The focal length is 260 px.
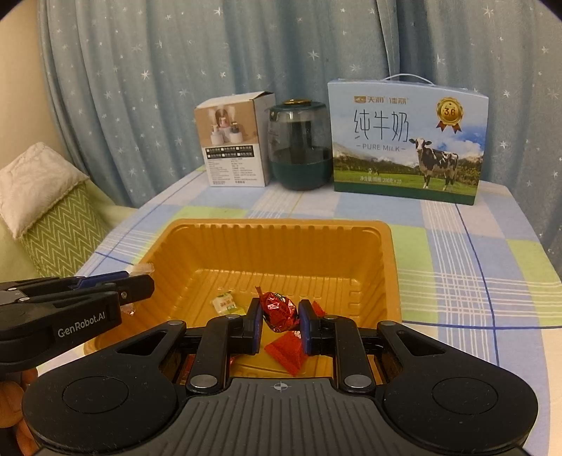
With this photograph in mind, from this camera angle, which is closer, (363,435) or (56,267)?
(363,435)

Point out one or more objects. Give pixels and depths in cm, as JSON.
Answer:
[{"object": "small yellow-green candy", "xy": [225, 303], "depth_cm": 27.7}, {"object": "shiny red foil candy", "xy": [279, 310], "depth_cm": 13.3}, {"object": "white humidifier box", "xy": [235, 140], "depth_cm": 47.8}, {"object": "orange plastic tray", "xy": [267, 228], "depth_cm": 29.1}, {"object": "red wrapped snack", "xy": [285, 352], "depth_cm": 22.1}, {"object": "blue milk carton", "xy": [407, 140], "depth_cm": 36.8}]

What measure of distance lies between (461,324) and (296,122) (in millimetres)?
388

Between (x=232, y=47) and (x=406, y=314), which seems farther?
(x=232, y=47)

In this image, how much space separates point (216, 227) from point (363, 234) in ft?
0.555

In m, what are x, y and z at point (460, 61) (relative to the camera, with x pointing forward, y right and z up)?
(0.366, 0.392, 0.396)

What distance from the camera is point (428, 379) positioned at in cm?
5.2

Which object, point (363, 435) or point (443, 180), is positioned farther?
point (443, 180)

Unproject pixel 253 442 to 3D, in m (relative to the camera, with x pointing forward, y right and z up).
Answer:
(0.038, -0.005, -0.037)

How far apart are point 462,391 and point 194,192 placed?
580 millimetres

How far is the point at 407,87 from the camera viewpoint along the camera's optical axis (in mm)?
318

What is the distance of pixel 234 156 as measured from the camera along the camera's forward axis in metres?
0.501

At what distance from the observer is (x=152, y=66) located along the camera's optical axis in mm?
633

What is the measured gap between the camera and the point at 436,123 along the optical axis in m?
0.331

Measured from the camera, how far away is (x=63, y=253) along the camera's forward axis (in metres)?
0.777

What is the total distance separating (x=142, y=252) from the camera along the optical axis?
0.399 meters

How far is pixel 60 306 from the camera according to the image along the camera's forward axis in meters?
0.091

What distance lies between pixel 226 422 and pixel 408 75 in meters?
0.516
